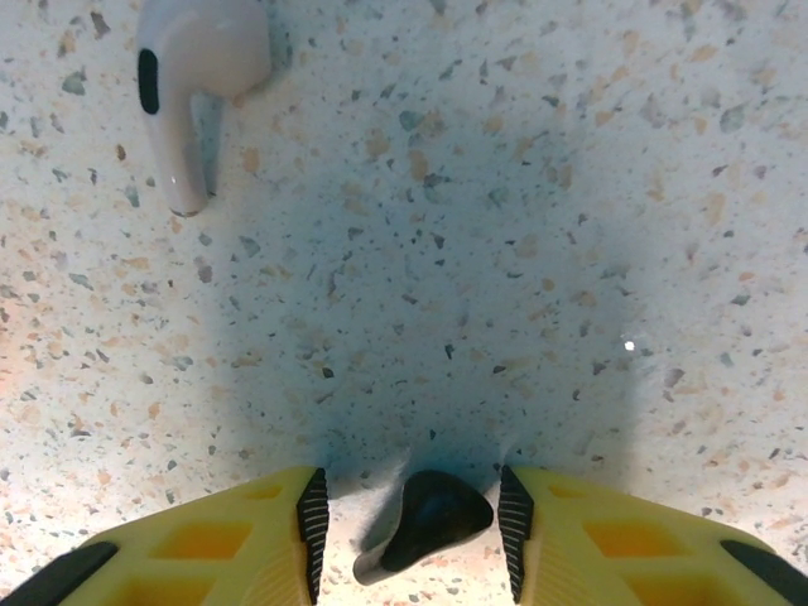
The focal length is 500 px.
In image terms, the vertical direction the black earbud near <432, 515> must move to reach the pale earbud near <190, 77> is up.
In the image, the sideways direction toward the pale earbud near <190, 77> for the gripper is left.
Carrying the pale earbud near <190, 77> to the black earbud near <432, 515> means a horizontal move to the right in the frame.
